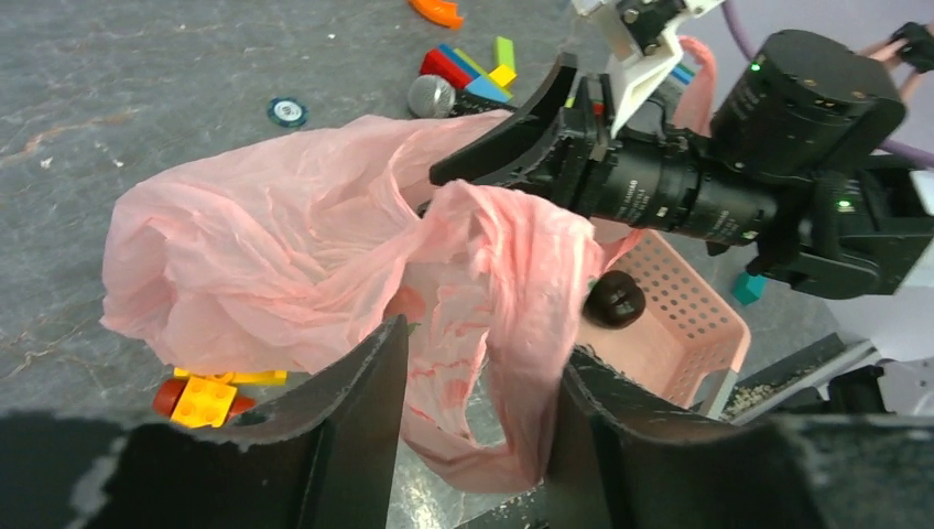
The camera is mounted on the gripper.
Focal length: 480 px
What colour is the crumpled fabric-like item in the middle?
It is light pink.
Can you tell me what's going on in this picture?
A camera looks down past dark gripper fingers at a crumpled pink cloth-like item, with a black robot arm, a pink basket, a microphone and colourful toy blocks around it on a grey surface.
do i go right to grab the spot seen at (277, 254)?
No
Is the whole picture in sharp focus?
No, the nearest parts are blurry.
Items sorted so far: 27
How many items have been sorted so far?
So far, 27 items have been sorted.
